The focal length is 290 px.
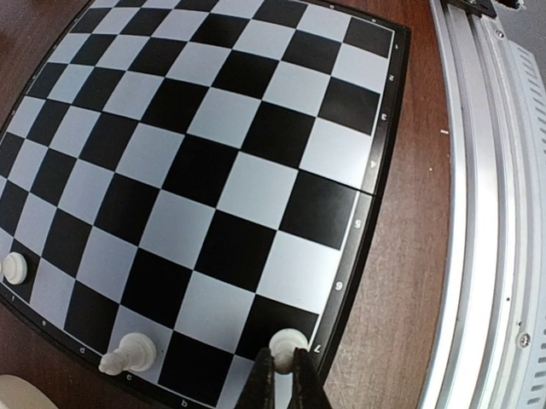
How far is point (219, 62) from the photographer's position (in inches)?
6.06

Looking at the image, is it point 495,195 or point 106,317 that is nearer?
point 106,317

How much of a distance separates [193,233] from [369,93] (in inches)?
4.92

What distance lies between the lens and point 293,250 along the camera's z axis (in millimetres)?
134

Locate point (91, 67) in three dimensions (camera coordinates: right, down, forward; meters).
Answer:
(-0.133, -0.102, 0.154)

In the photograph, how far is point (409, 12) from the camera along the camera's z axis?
19.4 cm

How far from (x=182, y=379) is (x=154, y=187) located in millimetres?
98

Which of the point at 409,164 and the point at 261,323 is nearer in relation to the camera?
the point at 261,323

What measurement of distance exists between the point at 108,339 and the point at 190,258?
0.06 meters

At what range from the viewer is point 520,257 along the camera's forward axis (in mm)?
149

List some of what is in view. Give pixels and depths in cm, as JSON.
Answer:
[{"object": "board", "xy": [206, 170], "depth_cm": 14.0}]

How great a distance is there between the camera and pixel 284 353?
0.10 m

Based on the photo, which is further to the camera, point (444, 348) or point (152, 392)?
point (444, 348)

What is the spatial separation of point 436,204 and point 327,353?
0.352 ft

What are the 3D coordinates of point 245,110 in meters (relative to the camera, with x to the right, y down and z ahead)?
(-0.019, -0.055, 0.148)

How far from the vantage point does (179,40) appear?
158mm

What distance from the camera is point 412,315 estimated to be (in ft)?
0.47

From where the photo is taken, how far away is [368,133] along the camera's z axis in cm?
14.8
